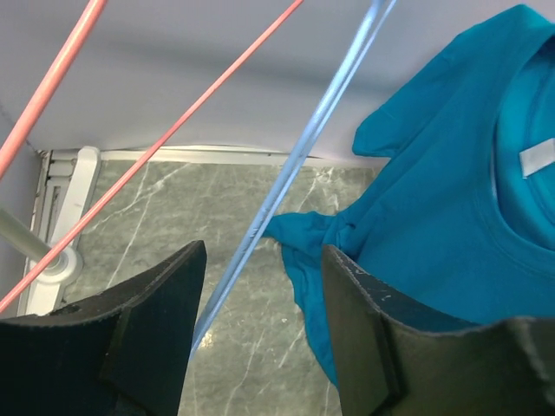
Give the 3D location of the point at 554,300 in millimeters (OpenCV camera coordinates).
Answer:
(170, 55, 205)

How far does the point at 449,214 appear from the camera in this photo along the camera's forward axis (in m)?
0.32

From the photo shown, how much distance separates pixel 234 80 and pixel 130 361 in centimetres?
44.5

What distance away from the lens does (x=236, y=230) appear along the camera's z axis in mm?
559

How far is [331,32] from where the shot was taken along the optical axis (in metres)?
0.40

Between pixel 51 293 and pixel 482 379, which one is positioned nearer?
pixel 482 379

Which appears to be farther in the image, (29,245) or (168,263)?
(29,245)

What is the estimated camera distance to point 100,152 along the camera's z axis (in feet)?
1.85

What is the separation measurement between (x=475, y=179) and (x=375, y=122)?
0.24 metres

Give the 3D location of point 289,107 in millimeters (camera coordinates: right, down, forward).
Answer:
(20, -160, 527)

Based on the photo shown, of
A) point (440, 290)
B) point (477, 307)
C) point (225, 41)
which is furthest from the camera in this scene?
point (225, 41)

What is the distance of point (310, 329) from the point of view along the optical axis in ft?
1.68

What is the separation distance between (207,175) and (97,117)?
187 mm

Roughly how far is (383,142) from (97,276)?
459 mm

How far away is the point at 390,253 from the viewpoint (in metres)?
0.41

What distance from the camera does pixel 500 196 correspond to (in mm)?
265

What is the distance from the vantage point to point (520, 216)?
24.1cm
